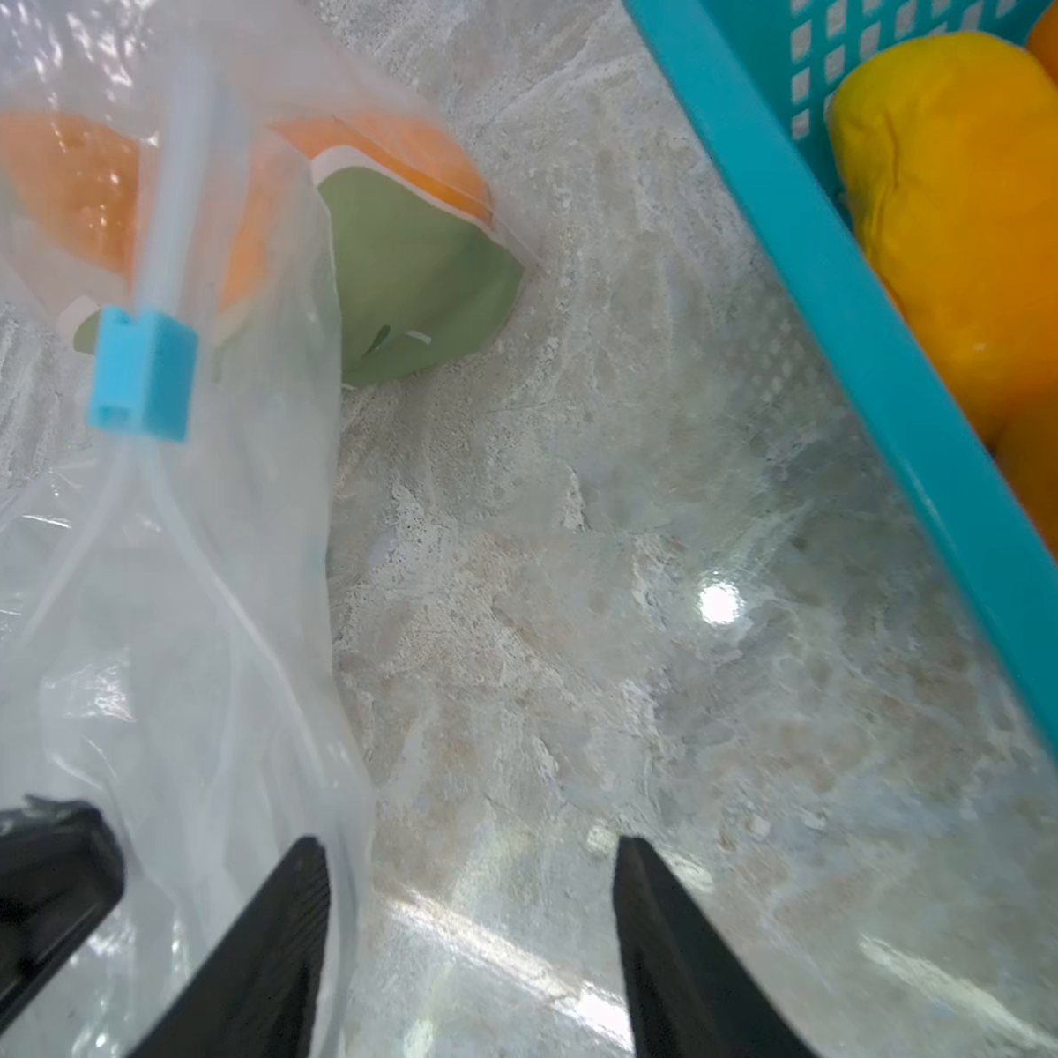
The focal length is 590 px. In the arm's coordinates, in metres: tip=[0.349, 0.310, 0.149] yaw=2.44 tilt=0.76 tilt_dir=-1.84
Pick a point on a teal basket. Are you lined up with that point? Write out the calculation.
Teal basket: at (760, 119)
Spot straight below the gripper: (621, 756)
Gap right in the picture: about 0.054 m
Gap up in the picture: about 0.137 m
Picture right, in the arm's axes = (cos(yaw), sin(yaw)) = (cos(2.44), sin(2.44)) = (-0.764, 0.645)
Picture up, in the arm's axes = (-sin(yaw), cos(yaw)) = (-0.645, -0.764)
Move = gap right * picture right + gap up * picture up = 0.054 * (-0.764, 0.645) + 0.137 * (-0.645, -0.764) = (-0.130, -0.070) m
Target = tip + move = (0.349, 0.310) + (-0.130, -0.070) = (0.219, 0.240) m
Distance to move = sqrt((-0.130)^2 + (-0.070)^2) = 0.148 m
Lined up (within 0.02 m)? 0.148 >= 0.02, so no
